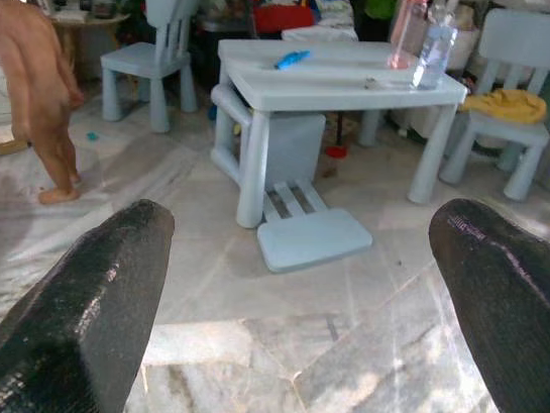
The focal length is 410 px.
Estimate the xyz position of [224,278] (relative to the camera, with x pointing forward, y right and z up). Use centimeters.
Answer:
(111.7, -13.6, -19.3)

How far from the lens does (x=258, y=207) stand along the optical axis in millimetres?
1241

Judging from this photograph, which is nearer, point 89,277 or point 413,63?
point 89,277

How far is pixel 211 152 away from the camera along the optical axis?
1.507 m

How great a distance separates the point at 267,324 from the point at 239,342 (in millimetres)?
85

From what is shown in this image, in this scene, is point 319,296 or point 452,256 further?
point 319,296

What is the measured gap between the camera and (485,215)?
3.40 inches

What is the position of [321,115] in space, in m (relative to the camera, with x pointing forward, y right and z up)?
(1.295, 0.148, 0.289)

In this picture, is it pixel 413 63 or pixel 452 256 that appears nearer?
pixel 452 256

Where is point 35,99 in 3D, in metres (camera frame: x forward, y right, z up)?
(1.084, -0.635, 0.285)

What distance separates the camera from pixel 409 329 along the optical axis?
1048 mm

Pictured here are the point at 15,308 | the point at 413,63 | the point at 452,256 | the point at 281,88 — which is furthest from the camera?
the point at 413,63

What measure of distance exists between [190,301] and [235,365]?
0.681 feet

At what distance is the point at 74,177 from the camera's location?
1.352m

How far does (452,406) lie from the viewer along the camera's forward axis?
0.916 meters

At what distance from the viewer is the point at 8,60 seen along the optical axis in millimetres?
1005

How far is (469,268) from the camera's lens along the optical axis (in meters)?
0.082

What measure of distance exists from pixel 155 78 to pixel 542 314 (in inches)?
65.35

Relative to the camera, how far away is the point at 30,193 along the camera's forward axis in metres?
1.315

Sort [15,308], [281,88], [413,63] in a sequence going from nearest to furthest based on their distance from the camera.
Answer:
[15,308]
[281,88]
[413,63]

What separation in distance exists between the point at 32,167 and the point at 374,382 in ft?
4.231

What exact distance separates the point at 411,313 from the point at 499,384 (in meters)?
1.089

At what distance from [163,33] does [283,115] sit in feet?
2.030
